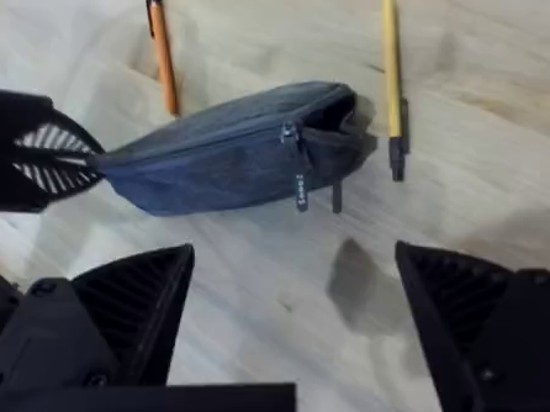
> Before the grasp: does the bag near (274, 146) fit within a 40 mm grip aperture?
No.
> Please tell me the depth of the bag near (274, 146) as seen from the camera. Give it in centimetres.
31.0 cm.
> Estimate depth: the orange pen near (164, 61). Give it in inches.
17.3 in.
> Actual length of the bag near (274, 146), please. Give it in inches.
8.2 in.
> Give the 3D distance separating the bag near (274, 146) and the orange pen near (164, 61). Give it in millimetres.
199 mm.
